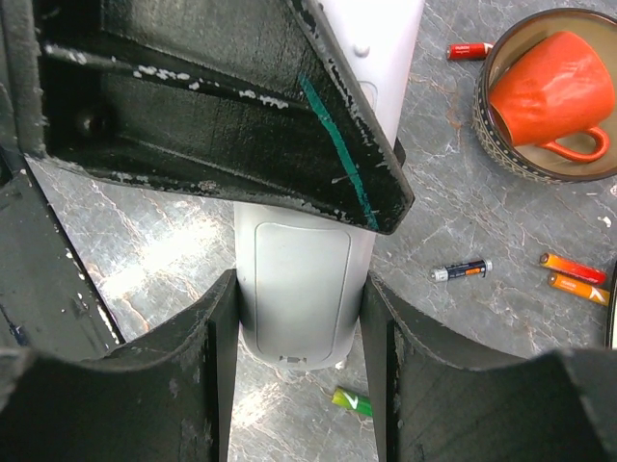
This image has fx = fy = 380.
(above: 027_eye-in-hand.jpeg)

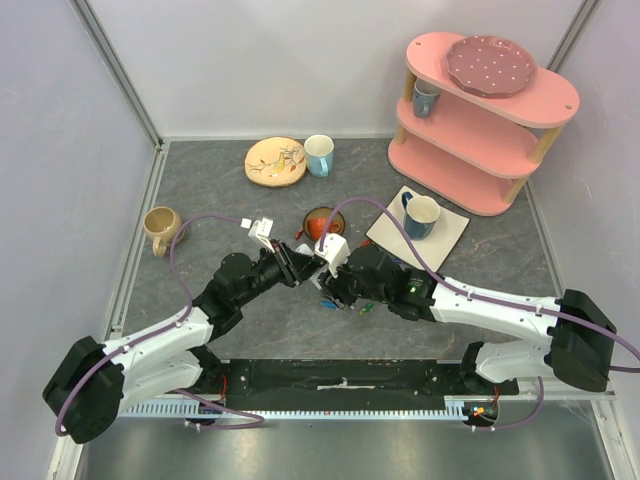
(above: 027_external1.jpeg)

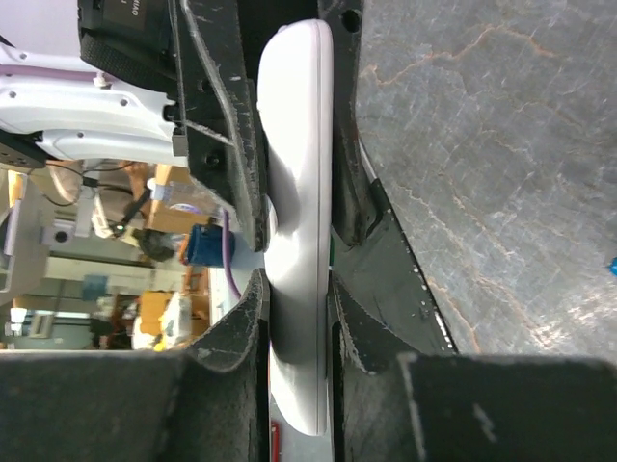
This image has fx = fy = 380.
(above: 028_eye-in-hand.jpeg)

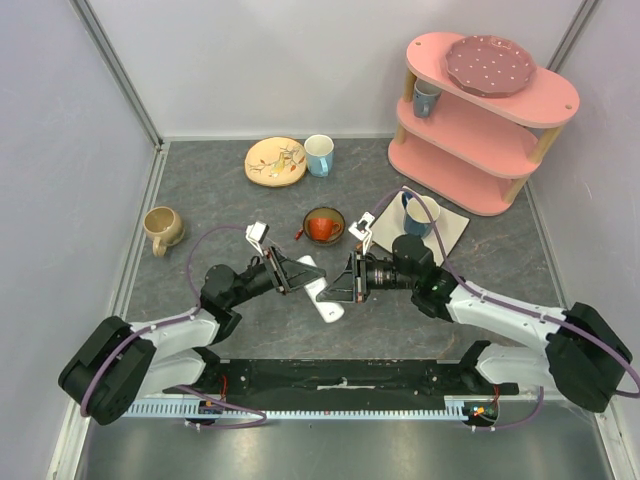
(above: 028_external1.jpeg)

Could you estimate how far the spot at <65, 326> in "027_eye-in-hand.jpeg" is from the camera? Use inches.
10.7
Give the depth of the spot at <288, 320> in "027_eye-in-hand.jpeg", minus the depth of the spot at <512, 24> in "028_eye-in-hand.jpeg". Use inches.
-6.9
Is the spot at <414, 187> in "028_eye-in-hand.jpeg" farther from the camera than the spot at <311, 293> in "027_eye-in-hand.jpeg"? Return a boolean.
true
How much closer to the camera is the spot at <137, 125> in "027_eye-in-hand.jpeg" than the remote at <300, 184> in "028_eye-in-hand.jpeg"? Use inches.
1.0
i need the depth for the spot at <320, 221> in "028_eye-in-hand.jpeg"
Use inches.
4.3
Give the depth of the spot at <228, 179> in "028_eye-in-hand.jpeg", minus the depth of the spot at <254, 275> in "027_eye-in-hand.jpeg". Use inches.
1.1
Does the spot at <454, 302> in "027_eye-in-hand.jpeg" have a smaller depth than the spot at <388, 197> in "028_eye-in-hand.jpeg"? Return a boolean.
true
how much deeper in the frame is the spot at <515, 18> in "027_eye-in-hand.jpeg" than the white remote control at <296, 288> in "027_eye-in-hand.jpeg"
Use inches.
7.0
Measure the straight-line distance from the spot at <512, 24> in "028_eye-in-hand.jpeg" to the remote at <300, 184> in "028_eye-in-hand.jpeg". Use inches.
11.8
